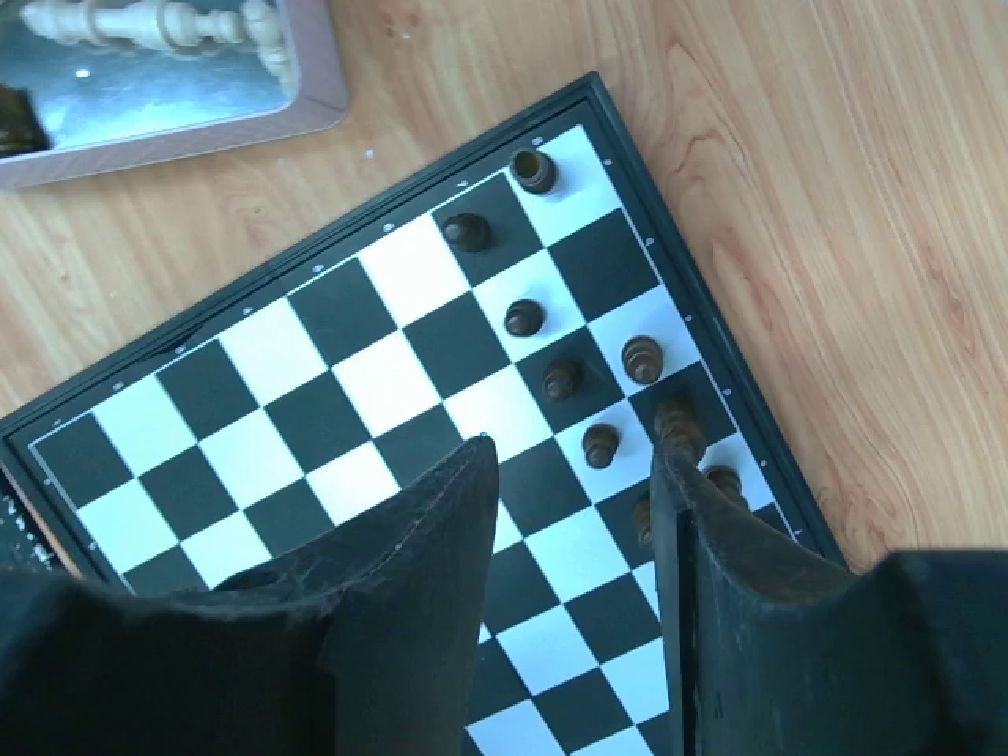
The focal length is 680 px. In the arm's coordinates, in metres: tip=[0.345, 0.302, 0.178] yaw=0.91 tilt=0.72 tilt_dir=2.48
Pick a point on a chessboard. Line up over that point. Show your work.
Chessboard: at (490, 307)
Going straight down, the gripper lands at: (586, 366)
Error right in the picture ~ -0.040 m
Error up in the picture ~ 0.024 m
Picture right, in the arm's axes = (cos(yaw), sin(yaw)) = (cos(0.91), sin(0.91)) = (0.614, 0.790)
Picture up, in the arm's axes = (-sin(yaw), cos(yaw)) = (-0.790, 0.614)
Move = error right * picture right + error up * picture up = -0.040 * (0.614, 0.790) + 0.024 * (-0.790, 0.614) = (-0.044, -0.017) m
Target = tip + move = (0.345, 0.302) + (-0.044, -0.017) = (0.301, 0.285) m
Length of the move = sqrt((-0.044)**2 + (-0.017)**2) = 0.047 m
Lined up before the move (within 0.02 m)? 0.047 >= 0.02, so no
